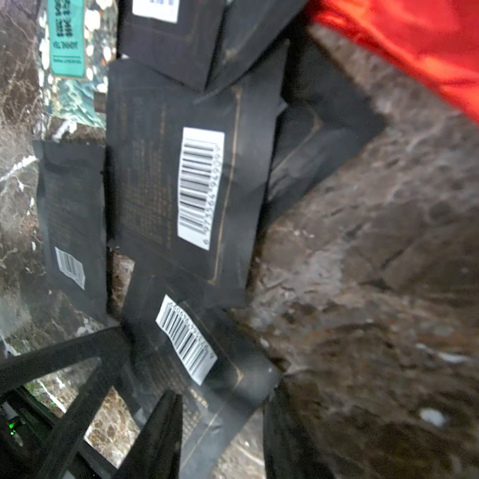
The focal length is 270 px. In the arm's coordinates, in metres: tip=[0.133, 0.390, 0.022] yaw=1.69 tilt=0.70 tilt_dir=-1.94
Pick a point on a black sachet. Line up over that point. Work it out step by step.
Black sachet: pixel (189, 344)
Spot straight below the gripper: (237, 383)
Gap right in the image ≈ -0.024 m
Gap up in the image ≈ 0.007 m
Image right, in the arm's axes = (cos(yaw), sin(yaw)) = (cos(1.69), sin(1.69)) = (-0.119, 0.993)
Image up, in the arm's axes = (-sin(yaw), cos(yaw)) = (-0.993, -0.119)
Move = gap right × image right + gap up × image up = -0.024 × (-0.119, 0.993) + 0.007 × (-0.993, -0.119) = (-0.004, -0.025) m
Target = tip + move = (0.133, 0.390) + (-0.004, -0.025) = (0.129, 0.365) m
Distance to move = √((-0.004)² + (-0.025)²) = 0.025 m
Lined up before moving (within 0.02 m)? 0.025 ≥ 0.02, so no
